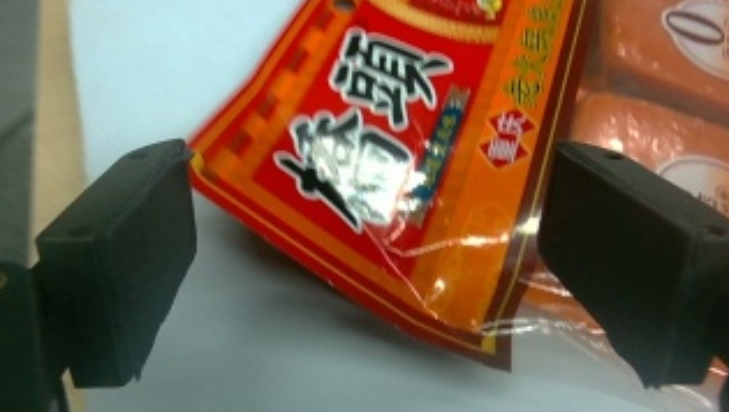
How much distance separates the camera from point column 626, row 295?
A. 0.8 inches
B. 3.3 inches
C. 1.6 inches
B
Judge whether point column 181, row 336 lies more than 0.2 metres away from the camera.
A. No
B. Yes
A
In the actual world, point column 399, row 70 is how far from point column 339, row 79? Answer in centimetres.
1.9 centimetres
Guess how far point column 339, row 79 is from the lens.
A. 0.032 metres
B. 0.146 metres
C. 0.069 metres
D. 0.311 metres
B
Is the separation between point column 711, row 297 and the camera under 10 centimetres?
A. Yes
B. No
A
